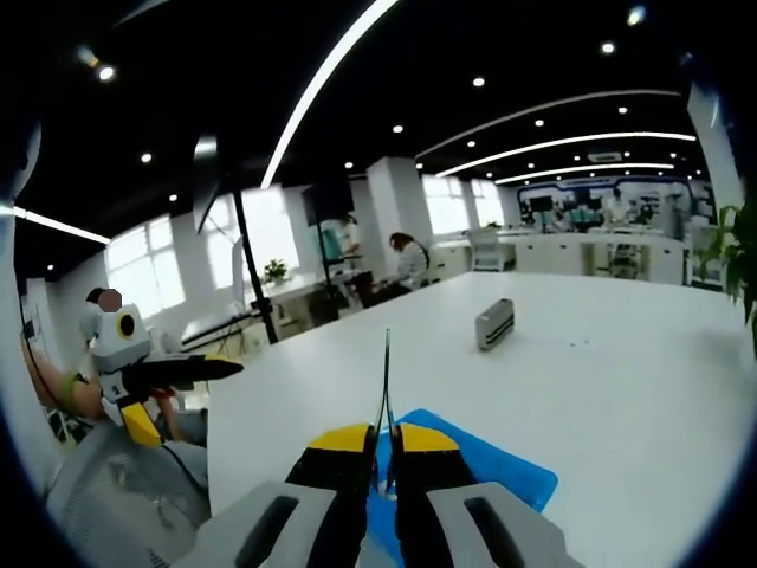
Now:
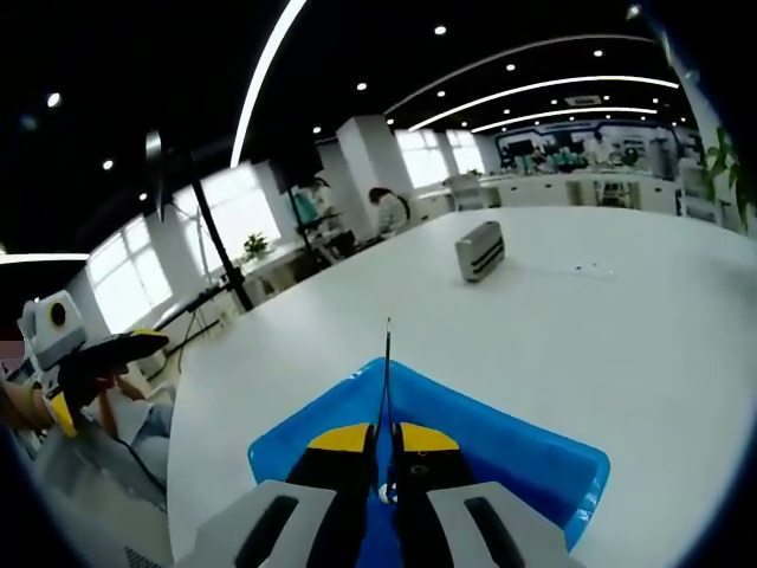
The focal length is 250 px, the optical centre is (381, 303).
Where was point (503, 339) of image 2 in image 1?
[503, 401]
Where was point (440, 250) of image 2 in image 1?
[457, 314]
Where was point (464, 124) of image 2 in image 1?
[489, 175]
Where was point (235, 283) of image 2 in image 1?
[264, 313]
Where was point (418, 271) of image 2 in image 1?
[438, 333]
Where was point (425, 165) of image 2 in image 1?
[447, 212]
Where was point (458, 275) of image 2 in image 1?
[472, 342]
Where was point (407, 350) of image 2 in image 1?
[429, 403]
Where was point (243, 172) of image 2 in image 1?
[272, 194]
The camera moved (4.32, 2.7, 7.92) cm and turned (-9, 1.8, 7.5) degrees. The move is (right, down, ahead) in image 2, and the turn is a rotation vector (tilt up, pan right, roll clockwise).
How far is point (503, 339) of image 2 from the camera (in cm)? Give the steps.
Match in image 1: (503, 401)
Lens distortion: too large to triangulate
Depth ≈ 23.0 cm
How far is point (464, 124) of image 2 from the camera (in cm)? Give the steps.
Match in image 1: (489, 175)
Lens distortion: too large to triangulate
Depth ≈ 494.4 cm
